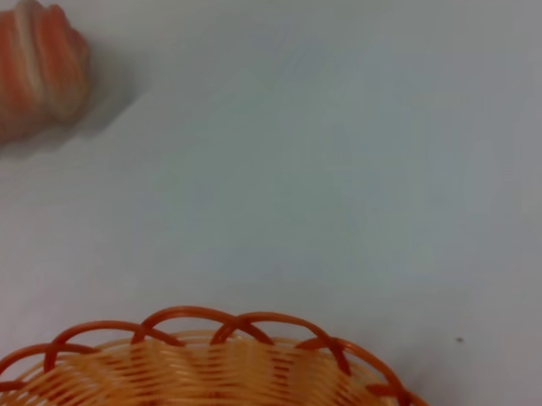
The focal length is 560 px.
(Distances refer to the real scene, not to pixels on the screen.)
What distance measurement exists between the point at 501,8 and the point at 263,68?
11.9 centimetres

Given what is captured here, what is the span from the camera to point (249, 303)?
236mm

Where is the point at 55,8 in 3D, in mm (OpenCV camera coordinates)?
(-101, -92, 270)

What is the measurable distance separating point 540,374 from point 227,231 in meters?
0.136

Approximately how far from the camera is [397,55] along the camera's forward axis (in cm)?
27.3

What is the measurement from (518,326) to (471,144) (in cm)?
8.0

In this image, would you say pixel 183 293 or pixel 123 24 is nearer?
pixel 183 293

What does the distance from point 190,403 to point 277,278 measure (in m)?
0.060

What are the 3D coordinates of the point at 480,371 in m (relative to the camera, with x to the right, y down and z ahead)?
(0.079, 0.064, 0.215)

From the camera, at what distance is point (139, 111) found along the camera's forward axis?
28.0cm

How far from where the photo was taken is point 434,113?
0.259 meters

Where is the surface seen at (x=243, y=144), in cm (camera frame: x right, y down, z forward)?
(-1.3, -2.8, 26.5)

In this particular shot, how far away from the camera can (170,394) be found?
0.692 ft

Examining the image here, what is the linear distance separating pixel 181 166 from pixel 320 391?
0.395ft

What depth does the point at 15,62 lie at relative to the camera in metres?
0.253

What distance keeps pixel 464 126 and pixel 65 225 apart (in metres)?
0.186

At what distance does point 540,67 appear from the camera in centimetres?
26.0

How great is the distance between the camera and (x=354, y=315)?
0.750 feet

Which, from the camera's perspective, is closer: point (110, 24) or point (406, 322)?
point (406, 322)

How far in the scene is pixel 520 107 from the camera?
0.833ft

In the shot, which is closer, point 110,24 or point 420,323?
point 420,323
